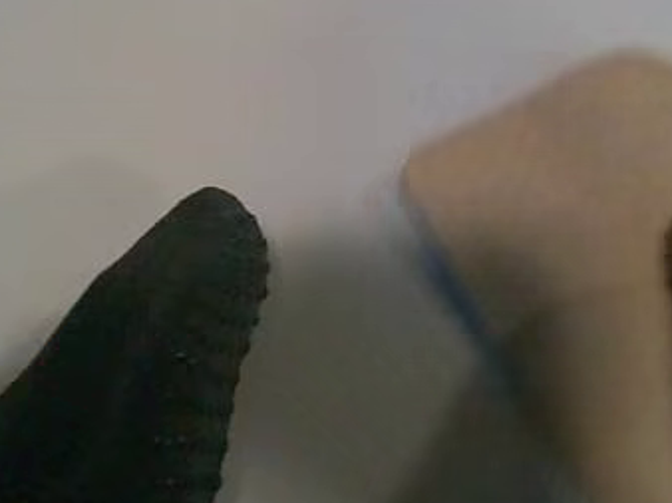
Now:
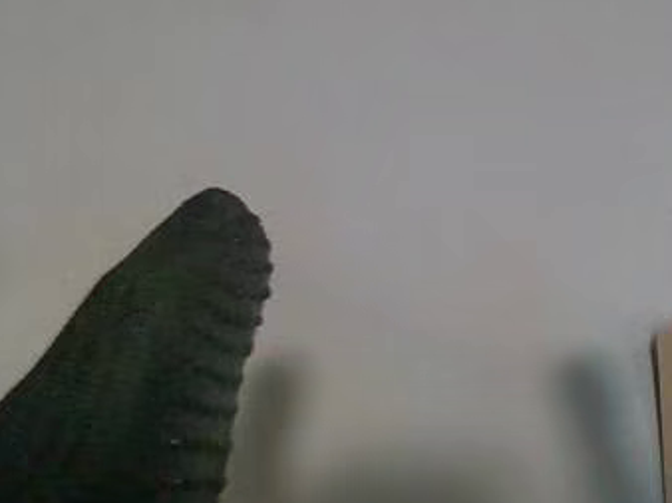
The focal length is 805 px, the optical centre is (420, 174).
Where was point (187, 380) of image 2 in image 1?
on the gripper
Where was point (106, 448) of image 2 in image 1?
on the gripper
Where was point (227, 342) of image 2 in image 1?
on the gripper
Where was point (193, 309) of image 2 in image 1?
on the gripper
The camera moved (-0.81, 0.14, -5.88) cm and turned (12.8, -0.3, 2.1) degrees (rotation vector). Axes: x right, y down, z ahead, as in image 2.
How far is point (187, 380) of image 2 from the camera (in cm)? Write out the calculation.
Same point in image 1: it moves with the camera, so can't triangulate
Depth ≈ 7.2 cm
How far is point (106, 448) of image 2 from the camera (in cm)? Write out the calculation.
Same point in image 1: it moves with the camera, so can't triangulate
Depth ≈ 6.2 cm
